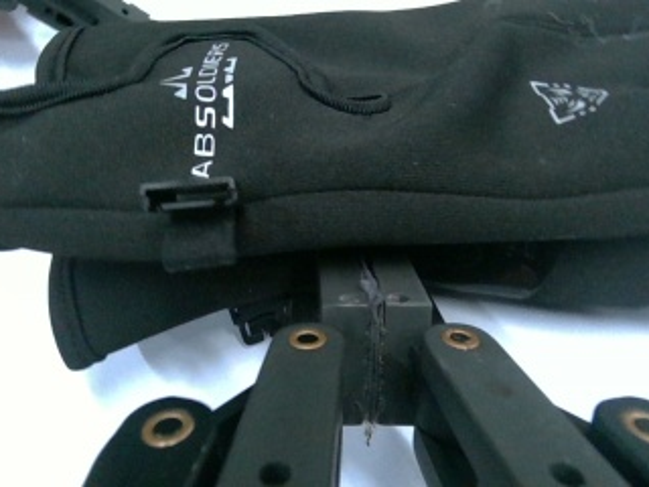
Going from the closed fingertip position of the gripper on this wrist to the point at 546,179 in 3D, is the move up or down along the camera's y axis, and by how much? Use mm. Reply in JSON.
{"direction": "up", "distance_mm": 19}

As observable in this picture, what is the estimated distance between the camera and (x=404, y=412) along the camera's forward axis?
0.081 m

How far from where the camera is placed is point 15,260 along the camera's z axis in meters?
0.144

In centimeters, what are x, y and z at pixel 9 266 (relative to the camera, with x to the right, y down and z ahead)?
(-10.4, 0.8, 14.3)

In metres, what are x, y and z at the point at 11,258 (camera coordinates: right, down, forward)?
(-0.105, 0.005, 0.144)

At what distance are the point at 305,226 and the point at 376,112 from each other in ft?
0.096

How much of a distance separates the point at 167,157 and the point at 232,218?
0.059 feet

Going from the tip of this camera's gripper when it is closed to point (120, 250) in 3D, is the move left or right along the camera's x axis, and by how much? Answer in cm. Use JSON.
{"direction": "left", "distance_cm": 4.5}

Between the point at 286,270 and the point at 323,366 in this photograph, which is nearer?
the point at 323,366

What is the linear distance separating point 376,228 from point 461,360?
1.18 inches

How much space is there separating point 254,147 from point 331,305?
3.4 cm

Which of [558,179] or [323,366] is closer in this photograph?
[323,366]

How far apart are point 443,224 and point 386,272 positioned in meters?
0.014

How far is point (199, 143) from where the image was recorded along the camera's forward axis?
0.278ft

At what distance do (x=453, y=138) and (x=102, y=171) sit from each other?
0.068 m

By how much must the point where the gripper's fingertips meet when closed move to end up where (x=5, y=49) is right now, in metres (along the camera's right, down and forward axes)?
(-0.152, -0.094, 0.083)

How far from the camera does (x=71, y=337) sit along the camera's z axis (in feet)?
0.297

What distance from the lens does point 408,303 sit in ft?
0.252

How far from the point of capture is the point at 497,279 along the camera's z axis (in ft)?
0.357

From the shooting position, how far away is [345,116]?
91 mm

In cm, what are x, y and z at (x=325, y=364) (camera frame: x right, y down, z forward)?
(0.0, 1.8, 6.5)

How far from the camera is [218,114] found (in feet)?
0.286

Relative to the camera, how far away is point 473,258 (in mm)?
108

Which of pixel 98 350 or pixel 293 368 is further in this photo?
pixel 98 350

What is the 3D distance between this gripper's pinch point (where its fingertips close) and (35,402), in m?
0.096
